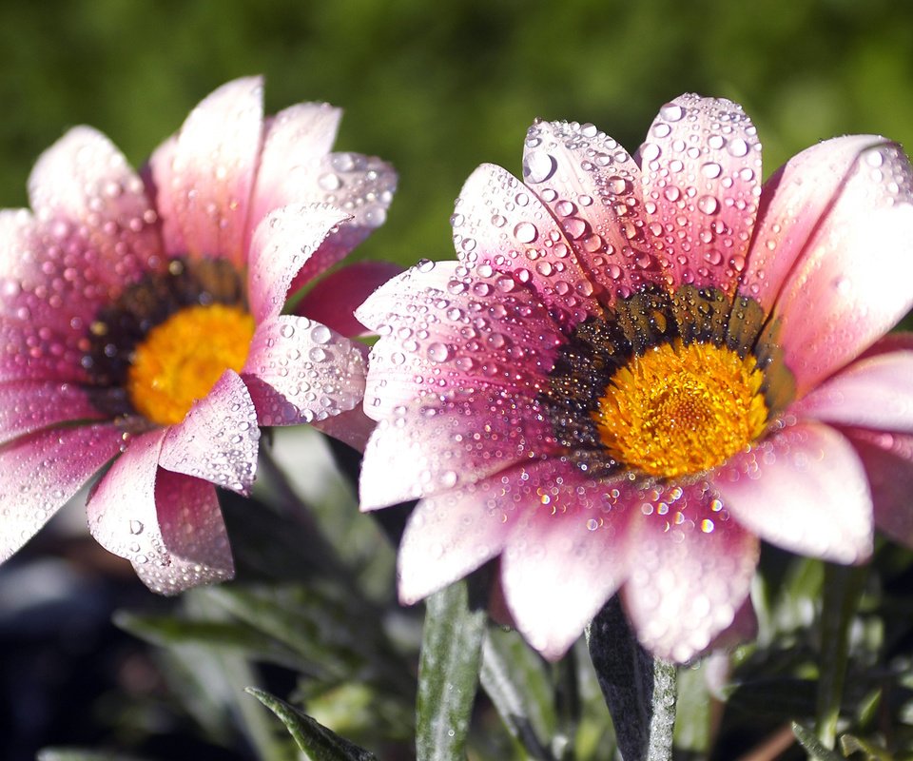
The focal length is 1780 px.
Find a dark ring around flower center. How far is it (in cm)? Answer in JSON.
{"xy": [636, 341], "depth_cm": 21.4}
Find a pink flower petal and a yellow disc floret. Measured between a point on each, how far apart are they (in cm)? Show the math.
Pink flower petal: at (453, 338), depth ≈ 19.1 cm
Yellow disc floret: at (681, 408), depth ≈ 21.1 cm
Offset in the image plane ≈ 2.8 cm
Depth offset = 21.1 − 19.1 = 2.0 cm
Distance = √(offset in the image plane² + depth offset²) = √(2.8² + 2.0²) = 3.4 cm
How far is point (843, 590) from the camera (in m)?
0.21
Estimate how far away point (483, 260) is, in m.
0.20
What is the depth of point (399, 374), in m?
0.19
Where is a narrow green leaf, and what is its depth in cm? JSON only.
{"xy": [206, 635], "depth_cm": 25.9}
